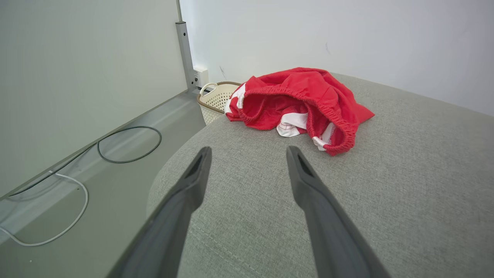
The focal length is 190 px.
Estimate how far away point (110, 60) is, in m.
0.59
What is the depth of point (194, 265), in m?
0.17
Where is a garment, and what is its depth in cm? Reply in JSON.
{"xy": [295, 100], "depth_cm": 24.4}
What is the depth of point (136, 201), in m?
0.56
